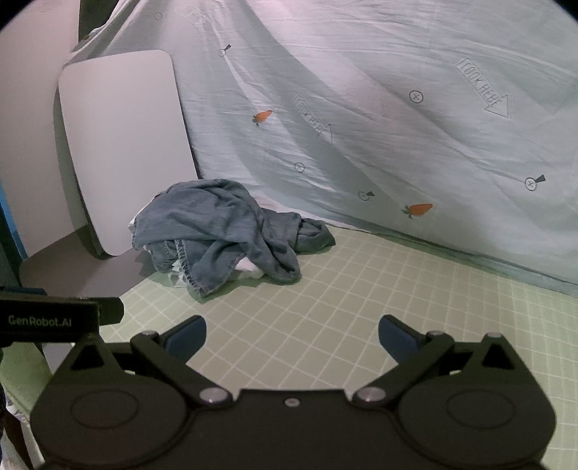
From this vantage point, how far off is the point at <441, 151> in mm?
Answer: 460 millimetres
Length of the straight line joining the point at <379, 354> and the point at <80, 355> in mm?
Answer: 389 millimetres
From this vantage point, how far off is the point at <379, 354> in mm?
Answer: 374 millimetres
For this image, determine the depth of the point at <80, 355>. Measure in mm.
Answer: 61 millimetres
